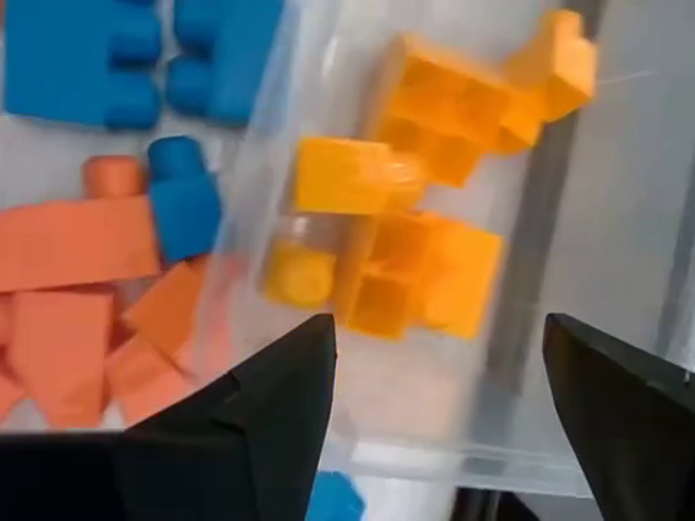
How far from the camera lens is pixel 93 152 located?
0.820ft

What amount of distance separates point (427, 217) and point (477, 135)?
0.179ft

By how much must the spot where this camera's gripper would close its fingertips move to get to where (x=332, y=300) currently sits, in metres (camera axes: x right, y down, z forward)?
(-0.027, 0.001, 0.124)

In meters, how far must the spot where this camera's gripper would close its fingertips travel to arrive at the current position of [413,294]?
0.132

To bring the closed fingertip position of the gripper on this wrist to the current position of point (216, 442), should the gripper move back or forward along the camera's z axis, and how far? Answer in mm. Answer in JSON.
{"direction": "back", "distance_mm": 53}

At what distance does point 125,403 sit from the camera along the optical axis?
235 mm

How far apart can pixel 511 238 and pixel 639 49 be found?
132mm

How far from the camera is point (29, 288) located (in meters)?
0.222

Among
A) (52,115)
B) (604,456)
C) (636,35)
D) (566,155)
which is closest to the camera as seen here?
(604,456)

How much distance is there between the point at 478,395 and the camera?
321 mm

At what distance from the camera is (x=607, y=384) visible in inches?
2.95

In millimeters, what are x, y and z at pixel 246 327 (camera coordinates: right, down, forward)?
(-52, 35, 254)

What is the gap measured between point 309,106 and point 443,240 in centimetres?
11.2

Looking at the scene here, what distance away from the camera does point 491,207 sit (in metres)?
0.309

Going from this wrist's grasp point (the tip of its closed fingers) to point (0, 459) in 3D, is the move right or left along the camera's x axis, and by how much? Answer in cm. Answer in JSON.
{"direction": "left", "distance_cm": 4.6}

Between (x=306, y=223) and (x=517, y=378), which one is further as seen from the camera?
(x=517, y=378)

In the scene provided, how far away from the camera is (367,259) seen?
0.745 feet

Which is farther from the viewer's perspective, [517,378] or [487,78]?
[517,378]

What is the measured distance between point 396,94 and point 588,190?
0.404 ft

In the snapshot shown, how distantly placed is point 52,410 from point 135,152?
130mm

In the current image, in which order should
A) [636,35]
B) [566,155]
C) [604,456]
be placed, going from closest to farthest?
[604,456] → [636,35] → [566,155]

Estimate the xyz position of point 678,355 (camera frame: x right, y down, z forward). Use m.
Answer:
(0.134, 0.039, 0.179)

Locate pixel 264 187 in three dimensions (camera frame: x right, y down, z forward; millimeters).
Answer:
(-42, -38, 248)

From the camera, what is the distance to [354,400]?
298 millimetres

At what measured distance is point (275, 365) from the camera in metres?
0.079

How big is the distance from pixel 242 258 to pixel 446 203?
133 millimetres

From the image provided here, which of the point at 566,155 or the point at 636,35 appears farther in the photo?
the point at 566,155
